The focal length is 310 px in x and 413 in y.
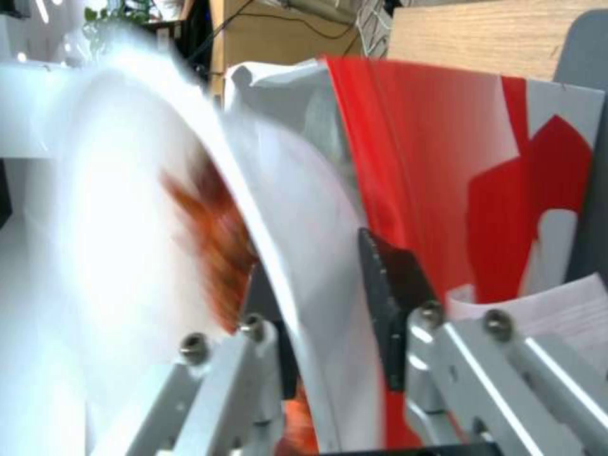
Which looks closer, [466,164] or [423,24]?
[466,164]

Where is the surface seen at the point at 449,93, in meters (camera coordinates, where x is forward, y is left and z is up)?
(0.202, -0.096, 0.066)

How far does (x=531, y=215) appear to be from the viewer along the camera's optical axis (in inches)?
9.92

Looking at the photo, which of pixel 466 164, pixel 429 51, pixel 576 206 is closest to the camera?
pixel 466 164

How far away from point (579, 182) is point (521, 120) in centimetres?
9.7

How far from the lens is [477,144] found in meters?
0.22

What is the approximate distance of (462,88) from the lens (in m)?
0.21

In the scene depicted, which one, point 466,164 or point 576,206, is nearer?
point 466,164

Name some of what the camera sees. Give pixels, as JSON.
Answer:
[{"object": "container wall", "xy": [304, 240]}]

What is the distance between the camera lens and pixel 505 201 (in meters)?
0.23

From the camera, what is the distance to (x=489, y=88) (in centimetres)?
21.8

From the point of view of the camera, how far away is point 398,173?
17.7cm

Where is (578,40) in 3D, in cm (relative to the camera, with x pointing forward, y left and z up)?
(29.5, -26.4, 13.5)

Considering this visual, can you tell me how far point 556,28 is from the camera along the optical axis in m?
0.31

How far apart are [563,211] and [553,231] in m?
0.02

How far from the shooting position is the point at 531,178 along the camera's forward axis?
251 mm

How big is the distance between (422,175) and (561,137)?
16.8 centimetres

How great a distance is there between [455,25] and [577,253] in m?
0.24
